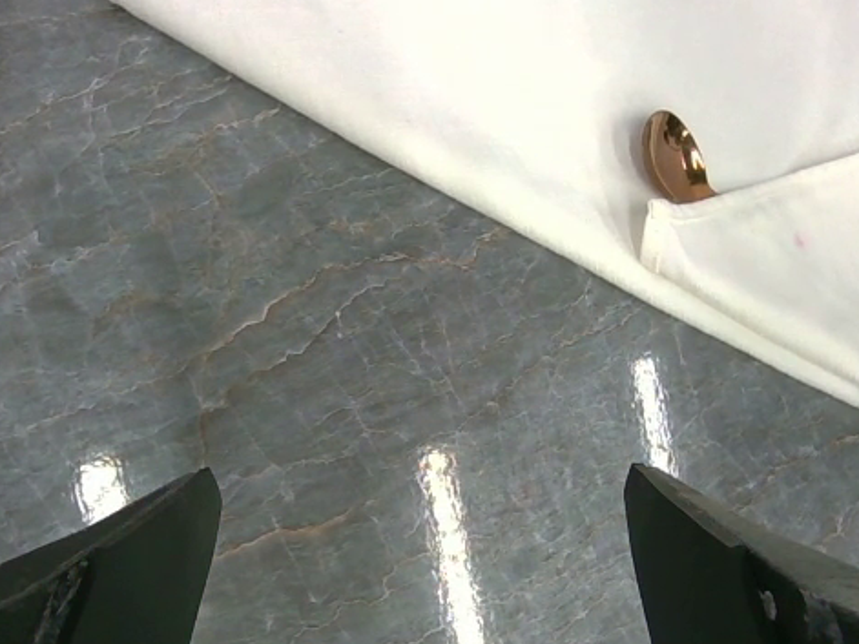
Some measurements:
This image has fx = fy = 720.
With 20 cm more along my pointing direction, would I still be short of the spoon near 675,165?
Answer: yep
The off-white napkin near 504,79: left or right of the hand?
Answer: right
sideways offset the spoon near 675,165 vs gripper
Answer: right: 12.6 cm
How far must I push the gripper forward so the fingertips line up with the off-white napkin near 504,79?
Answer: about 26.7 cm
